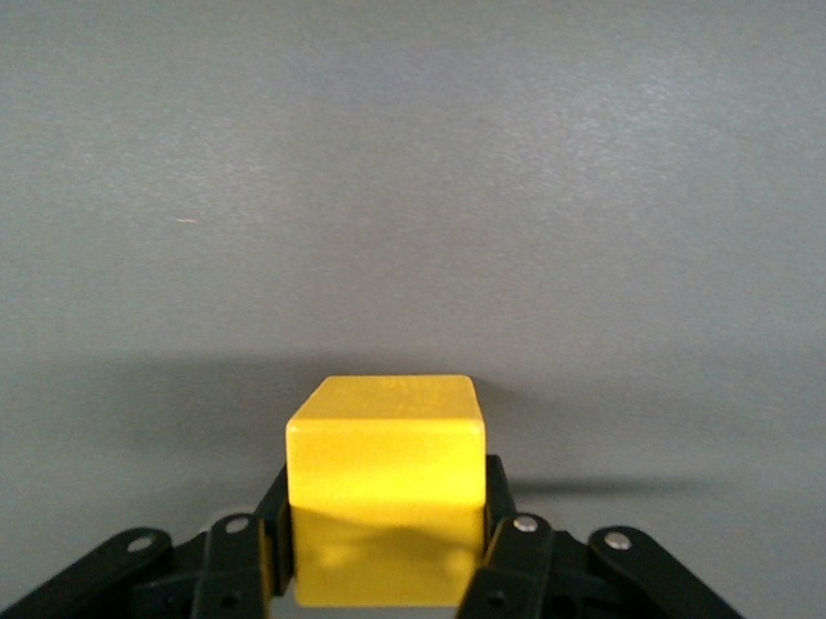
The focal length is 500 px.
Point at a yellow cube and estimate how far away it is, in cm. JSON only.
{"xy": [385, 450], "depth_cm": 12.1}
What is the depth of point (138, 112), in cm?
16.9
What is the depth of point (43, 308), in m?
0.175
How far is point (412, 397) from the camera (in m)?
0.142
